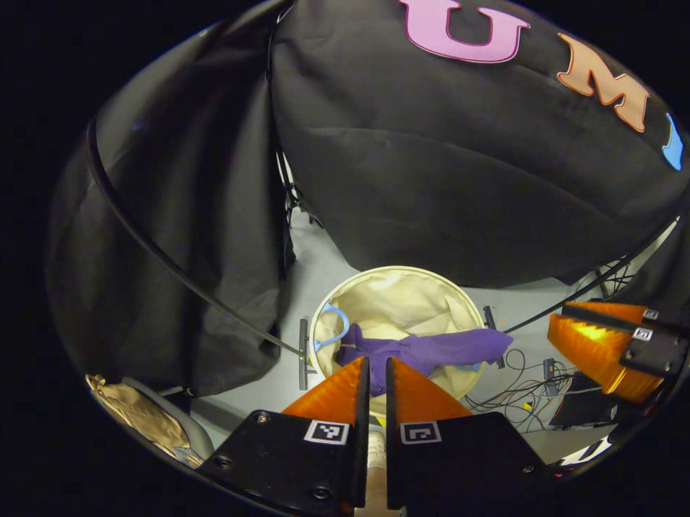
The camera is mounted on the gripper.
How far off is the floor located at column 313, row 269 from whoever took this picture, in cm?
89.1 centimeters

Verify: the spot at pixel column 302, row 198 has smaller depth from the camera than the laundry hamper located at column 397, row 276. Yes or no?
No

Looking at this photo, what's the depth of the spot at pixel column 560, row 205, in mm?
418 millimeters

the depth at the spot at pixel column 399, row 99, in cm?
39.8 centimeters

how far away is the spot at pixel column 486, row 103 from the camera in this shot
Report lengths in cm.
32.6 centimeters

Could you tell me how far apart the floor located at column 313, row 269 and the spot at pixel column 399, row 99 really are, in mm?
716 millimeters

